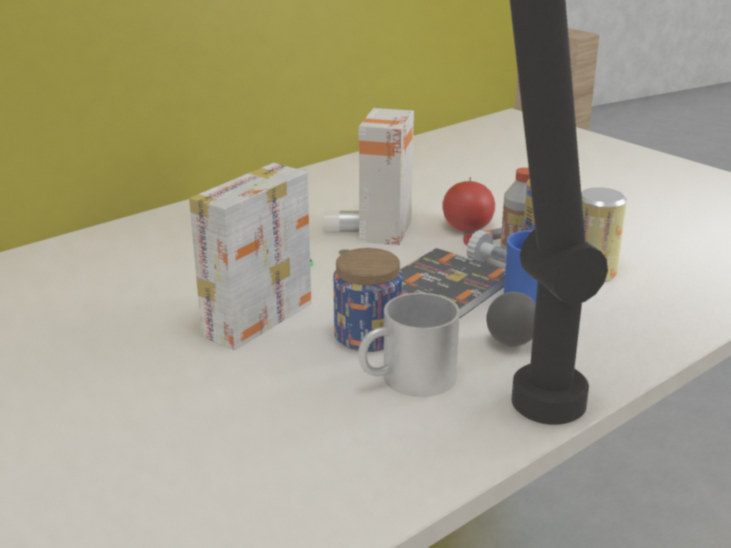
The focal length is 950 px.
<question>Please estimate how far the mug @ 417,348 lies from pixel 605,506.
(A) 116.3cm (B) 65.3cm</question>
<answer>A</answer>
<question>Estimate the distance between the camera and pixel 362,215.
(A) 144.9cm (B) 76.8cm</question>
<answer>A</answer>
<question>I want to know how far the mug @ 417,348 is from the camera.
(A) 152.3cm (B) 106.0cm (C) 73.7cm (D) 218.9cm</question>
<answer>B</answer>
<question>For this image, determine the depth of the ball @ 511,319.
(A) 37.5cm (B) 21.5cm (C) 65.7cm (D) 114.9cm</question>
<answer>D</answer>
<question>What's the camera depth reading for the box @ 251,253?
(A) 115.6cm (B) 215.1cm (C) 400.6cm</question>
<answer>A</answer>
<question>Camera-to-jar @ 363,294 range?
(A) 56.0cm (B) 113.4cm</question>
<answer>B</answer>
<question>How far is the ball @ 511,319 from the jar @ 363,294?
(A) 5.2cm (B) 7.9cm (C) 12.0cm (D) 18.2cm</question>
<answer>D</answer>
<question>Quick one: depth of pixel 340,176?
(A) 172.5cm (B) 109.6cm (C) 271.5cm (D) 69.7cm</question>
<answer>A</answer>
